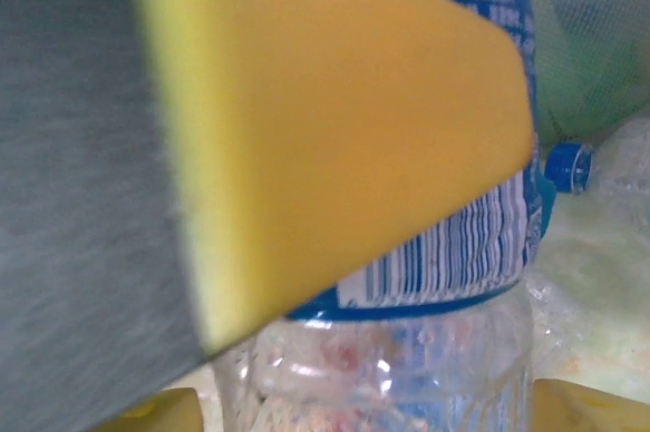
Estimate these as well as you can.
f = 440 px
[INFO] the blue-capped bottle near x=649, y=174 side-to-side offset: right: 6.0 inches
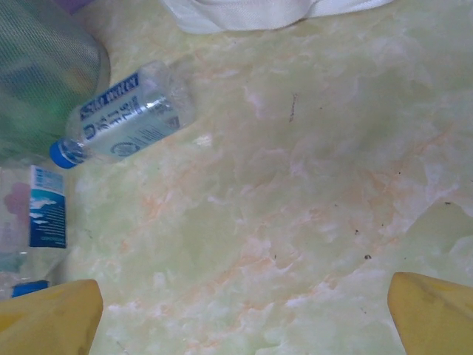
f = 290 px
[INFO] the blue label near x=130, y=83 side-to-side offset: left: 4.0 inches
